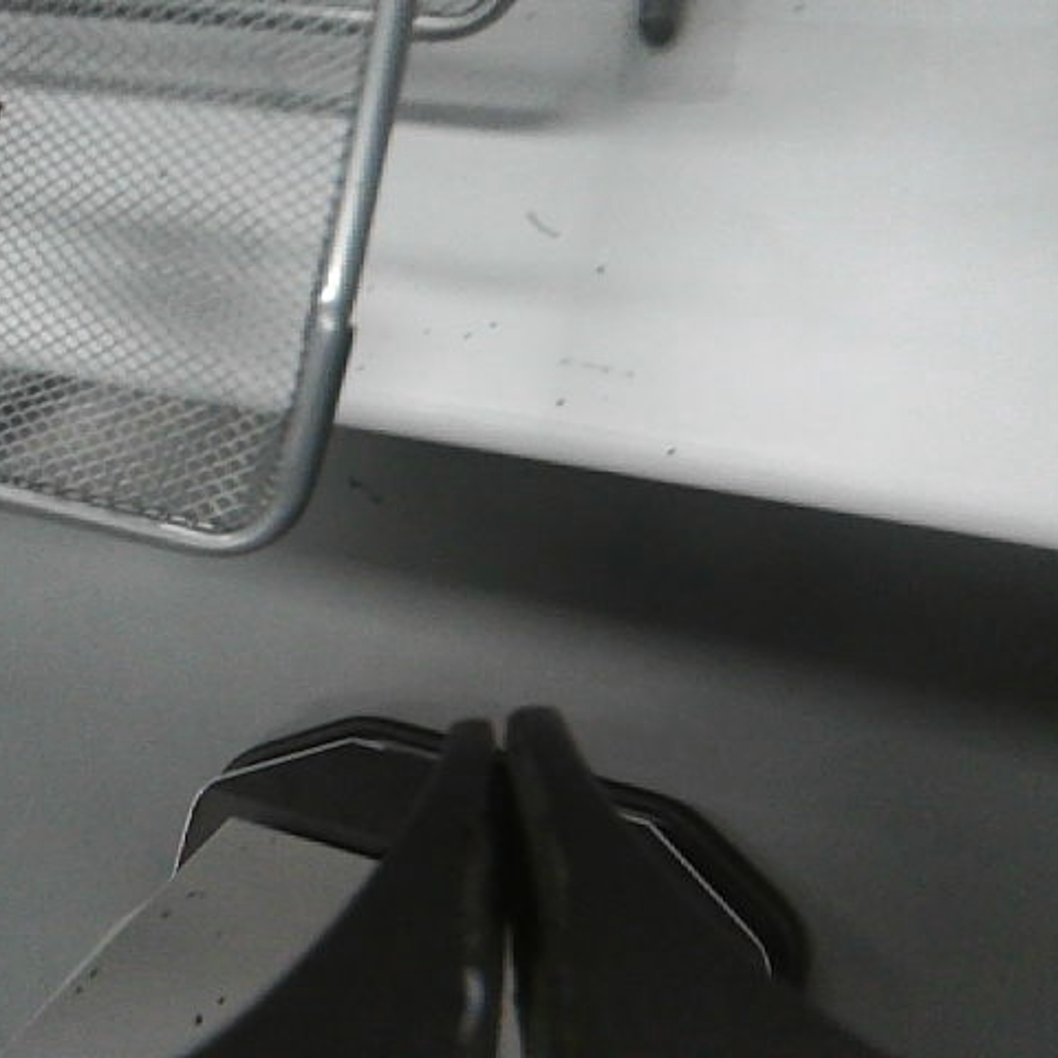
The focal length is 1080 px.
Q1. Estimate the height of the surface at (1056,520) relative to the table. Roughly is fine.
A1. 0.00 metres

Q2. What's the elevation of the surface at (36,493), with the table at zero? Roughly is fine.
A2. 0.09 metres

